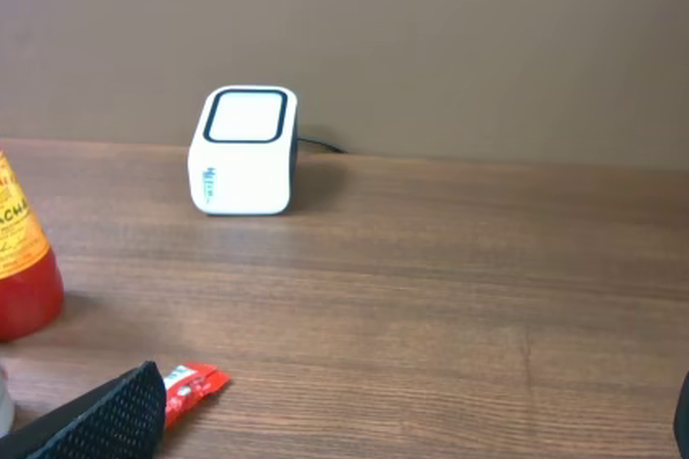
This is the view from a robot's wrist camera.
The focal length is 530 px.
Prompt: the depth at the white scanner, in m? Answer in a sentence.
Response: Relative to the camera, the white scanner sits at a depth of 0.476 m.

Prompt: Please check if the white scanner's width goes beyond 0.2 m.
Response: no

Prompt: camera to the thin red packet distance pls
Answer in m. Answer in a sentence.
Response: The thin red packet has a depth from the camera of 0.306 m.

